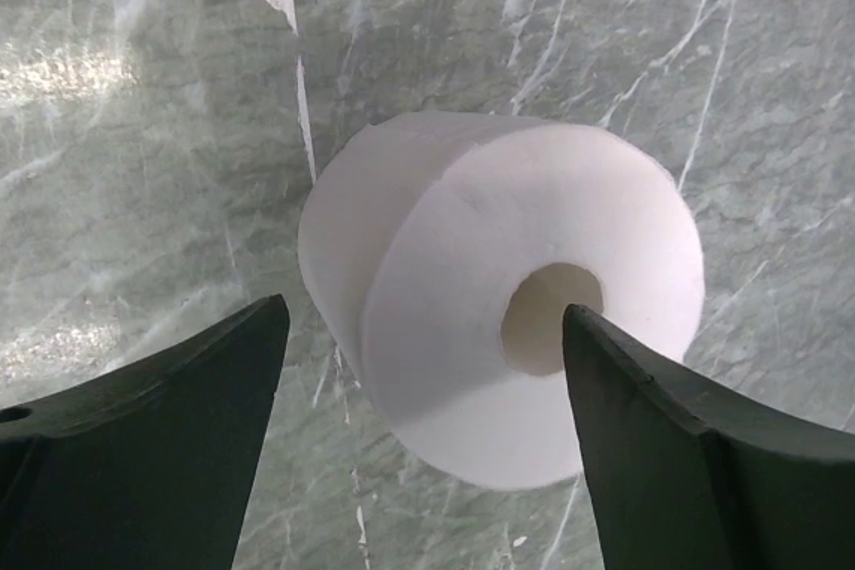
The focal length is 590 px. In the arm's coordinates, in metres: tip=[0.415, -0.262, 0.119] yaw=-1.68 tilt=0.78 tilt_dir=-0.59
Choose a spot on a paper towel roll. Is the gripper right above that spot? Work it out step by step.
Paper towel roll: at (452, 232)
Spot straight below the gripper: (422, 314)
Gap right in the image ≈ 0.008 m
Gap up in the image ≈ 0.021 m
Image right, in the arm's axes = (cos(yaw), sin(yaw)) = (cos(-1.68), sin(-1.68)) = (-0.109, -0.994)
Image up, in the arm's axes = (-sin(yaw), cos(yaw)) = (0.994, -0.109)
Move = gap right · image right + gap up · image up = 0.008 · (-0.109, -0.994) + 0.021 · (0.994, -0.109) = (0.020, -0.010) m
Target = tip + move = (0.415, -0.262) + (0.020, -0.010) = (0.435, -0.272) m
Length of the move = √(0.020² + (-0.010)²) = 0.022 m
Lined up (within 0.02 m)? 0.022 ≥ 0.02, so no
